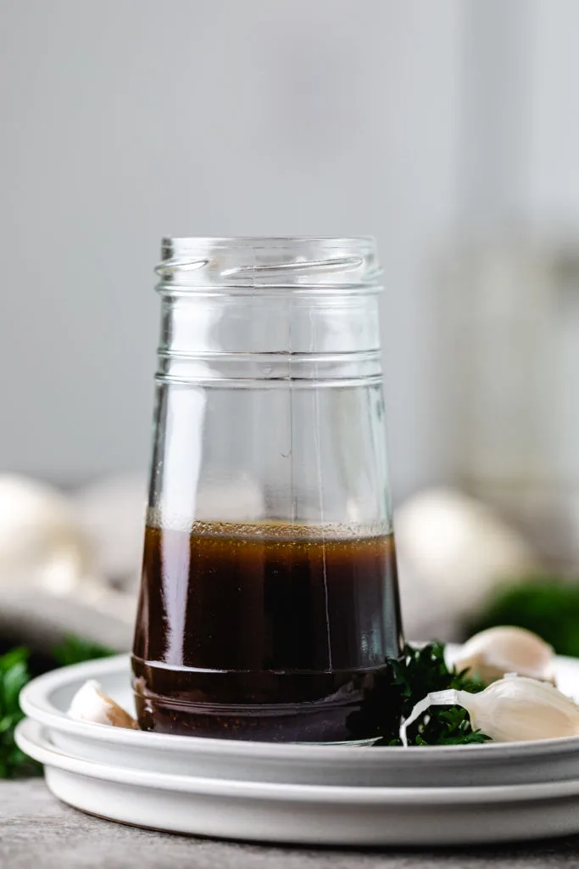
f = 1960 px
> What's the actual width across the glass jar at pixel column 264, row 492? A rough figure will do. Say it as you would aloud.
sixty-one millimetres
> What's the garlic clove at pixel column 507, row 655's width? A rough figure will do. Say it as you would aloud.
fifteen millimetres
> Does a 60 millimetres opening suffice to grasp the parsley sprig at pixel column 407, row 692 across its width?
yes
> Regardless of distance from the camera, is the jar mouth at pixel column 268, row 263 or the glass jar at pixel column 264, row 492 bigger?
the glass jar
